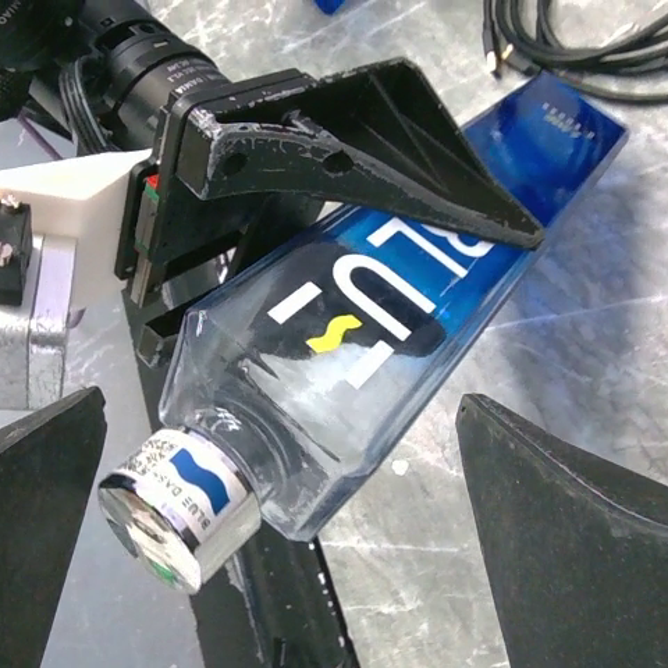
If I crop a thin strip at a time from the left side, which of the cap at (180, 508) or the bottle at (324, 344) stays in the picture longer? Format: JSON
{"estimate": "the bottle"}
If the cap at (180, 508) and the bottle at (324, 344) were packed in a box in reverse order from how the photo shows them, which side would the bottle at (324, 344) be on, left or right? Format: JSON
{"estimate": "left"}
